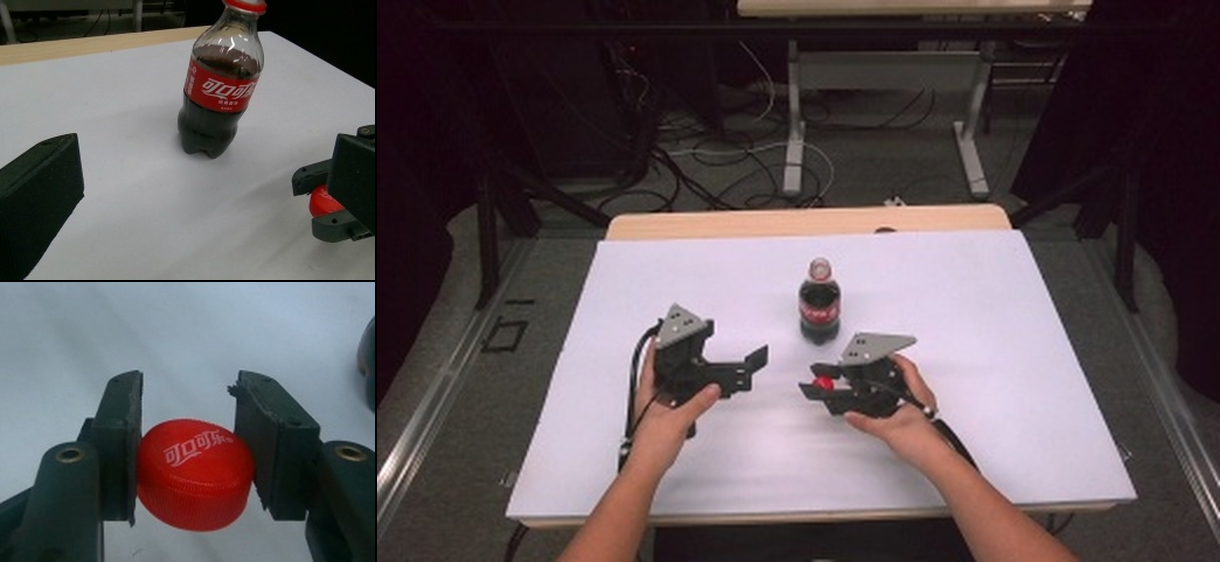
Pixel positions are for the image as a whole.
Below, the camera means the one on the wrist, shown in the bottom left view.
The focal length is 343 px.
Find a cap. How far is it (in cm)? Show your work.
Location: (196, 474)
Edge pixels: (195, 419), (195, 531)
Size in pixels = 531 - 419 = 112 px
True size ≈ 2.7 cm
Depth = focal length * true size / size in pixels = 343 * 2.7 / 112 = 8.3 cm
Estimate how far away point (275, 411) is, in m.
0.079
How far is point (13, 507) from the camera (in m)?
0.066
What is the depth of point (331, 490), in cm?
6.3
